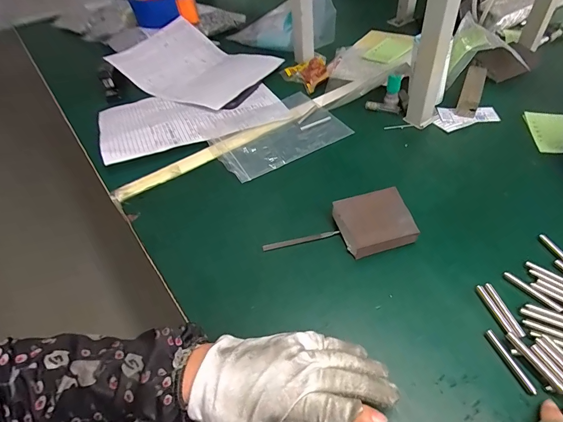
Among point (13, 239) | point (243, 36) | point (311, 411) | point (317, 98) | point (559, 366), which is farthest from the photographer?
point (13, 239)

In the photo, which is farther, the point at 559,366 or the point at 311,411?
the point at 559,366

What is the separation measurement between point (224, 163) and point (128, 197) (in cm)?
13.9

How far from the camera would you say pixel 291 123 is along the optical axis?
577 millimetres

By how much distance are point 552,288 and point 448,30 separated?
1.131 feet

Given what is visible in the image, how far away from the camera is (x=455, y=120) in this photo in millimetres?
544

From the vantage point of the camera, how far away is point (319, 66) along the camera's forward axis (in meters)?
0.647

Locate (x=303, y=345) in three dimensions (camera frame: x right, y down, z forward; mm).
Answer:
(20, 117, 297)

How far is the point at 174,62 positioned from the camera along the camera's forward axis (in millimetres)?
756

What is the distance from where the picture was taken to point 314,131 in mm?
549

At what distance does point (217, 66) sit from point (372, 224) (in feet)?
1.787

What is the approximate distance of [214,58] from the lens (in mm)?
778

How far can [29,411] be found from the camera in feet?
0.893

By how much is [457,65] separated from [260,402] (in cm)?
61.9

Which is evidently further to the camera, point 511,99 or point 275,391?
point 511,99

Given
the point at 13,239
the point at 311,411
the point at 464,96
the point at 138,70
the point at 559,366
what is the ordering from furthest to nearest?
the point at 13,239 → the point at 138,70 → the point at 464,96 → the point at 559,366 → the point at 311,411

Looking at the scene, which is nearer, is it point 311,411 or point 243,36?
point 311,411

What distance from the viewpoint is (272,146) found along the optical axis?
1.735ft

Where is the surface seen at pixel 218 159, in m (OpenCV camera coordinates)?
(-0.093, -0.078, 0.527)

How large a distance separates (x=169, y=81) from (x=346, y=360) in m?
0.654

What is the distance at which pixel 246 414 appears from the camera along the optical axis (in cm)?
25.3

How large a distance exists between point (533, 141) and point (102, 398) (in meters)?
0.624

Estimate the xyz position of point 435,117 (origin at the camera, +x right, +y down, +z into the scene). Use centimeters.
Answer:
(26.0, -15.7, 54.9)
